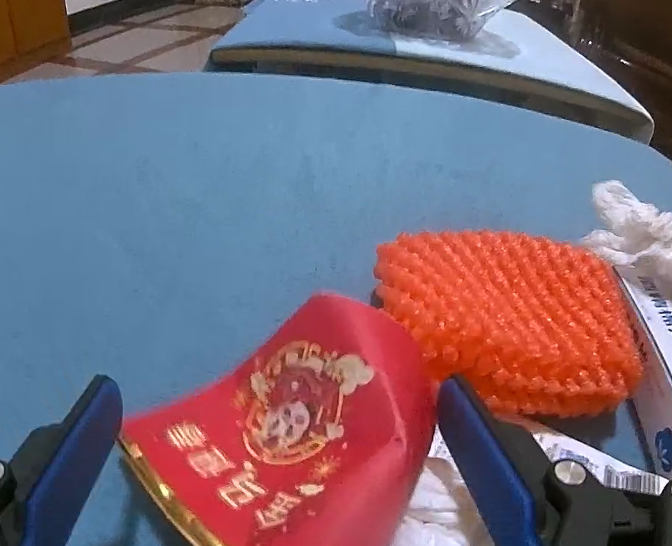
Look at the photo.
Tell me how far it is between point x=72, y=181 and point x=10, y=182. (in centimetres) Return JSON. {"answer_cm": 5.5}
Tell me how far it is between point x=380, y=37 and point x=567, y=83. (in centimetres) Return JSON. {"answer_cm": 24.5}
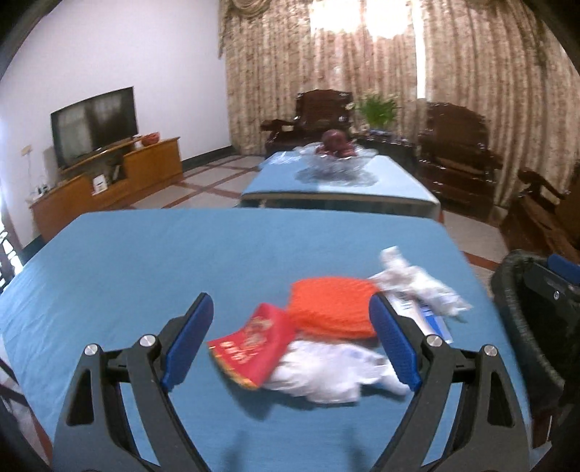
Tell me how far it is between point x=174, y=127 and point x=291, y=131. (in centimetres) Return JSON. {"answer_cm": 172.7}
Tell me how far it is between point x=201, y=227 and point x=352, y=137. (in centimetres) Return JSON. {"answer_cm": 219.0}
